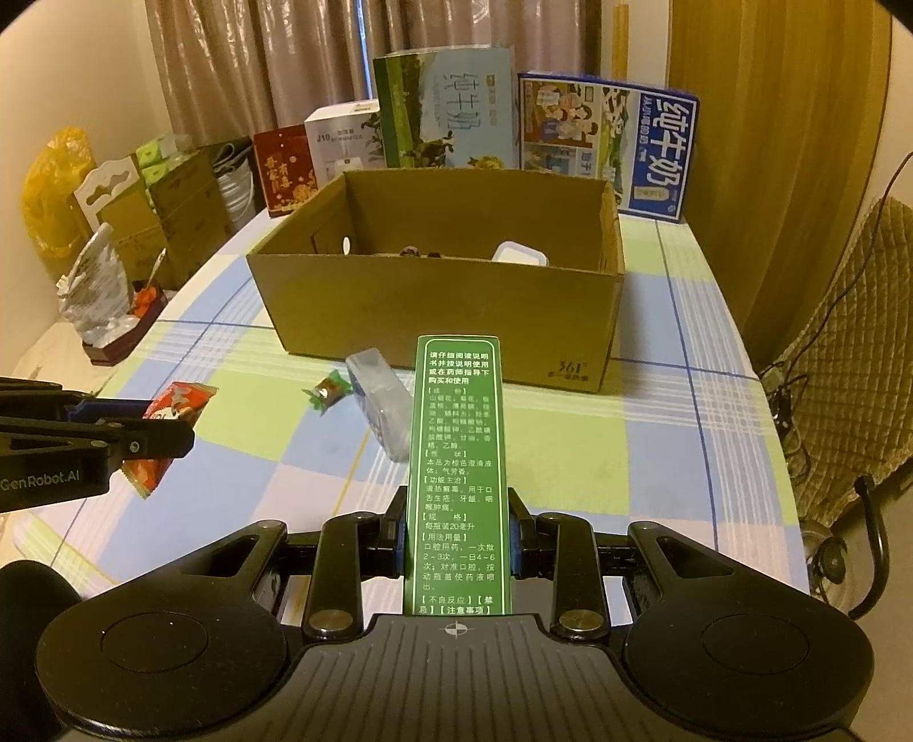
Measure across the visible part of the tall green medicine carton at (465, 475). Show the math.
Physical size ≈ 2.7 cm
Edges: (409, 475), (505, 475)
Size in the image = 505 - 409 = 96 px
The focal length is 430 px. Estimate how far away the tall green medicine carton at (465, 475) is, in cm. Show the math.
Depth = focal length × physical size / size in the image = 430 × 2.7 / 96 = 12.1 cm
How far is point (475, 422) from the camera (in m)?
0.128
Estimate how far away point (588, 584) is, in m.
0.068
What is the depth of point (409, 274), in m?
0.333
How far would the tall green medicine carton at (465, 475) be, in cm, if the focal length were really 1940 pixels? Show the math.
Depth = focal length × physical size / size in the image = 1940 × 2.7 / 96 = 54.6 cm
